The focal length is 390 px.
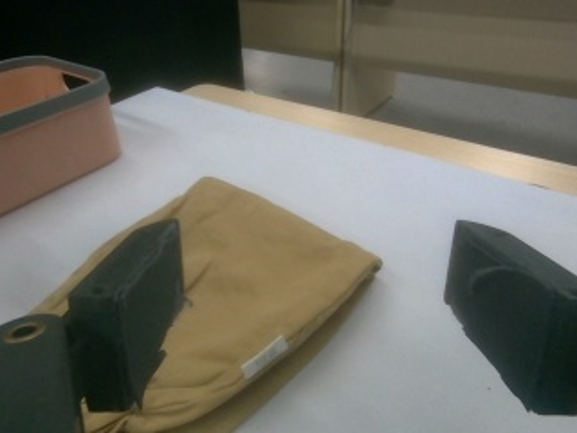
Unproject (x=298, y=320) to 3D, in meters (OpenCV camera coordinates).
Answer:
(0.005, 0.057, 0.217)

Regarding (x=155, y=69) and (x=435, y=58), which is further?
(x=435, y=58)

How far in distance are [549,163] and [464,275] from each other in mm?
432

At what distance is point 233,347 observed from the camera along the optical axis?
0.22 m

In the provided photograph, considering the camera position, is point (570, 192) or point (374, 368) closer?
point (374, 368)

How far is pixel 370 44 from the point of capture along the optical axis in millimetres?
1666

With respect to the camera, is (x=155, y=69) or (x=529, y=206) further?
(x=155, y=69)

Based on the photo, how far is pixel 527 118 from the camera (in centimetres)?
202.5

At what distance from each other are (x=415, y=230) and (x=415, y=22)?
146.0cm

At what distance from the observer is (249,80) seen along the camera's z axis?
261.7cm

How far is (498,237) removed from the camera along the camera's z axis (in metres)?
0.09

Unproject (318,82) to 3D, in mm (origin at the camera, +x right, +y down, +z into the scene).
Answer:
(192, -874, 2552)

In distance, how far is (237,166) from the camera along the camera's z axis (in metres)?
0.42

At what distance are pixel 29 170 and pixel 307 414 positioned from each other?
33.6cm

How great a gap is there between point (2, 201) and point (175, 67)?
3.605ft

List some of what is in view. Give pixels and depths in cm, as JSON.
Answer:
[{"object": "garment", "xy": [258, 271], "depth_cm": 27.4}]

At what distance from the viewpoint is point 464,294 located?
0.298 ft

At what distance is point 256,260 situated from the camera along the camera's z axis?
11.12 inches
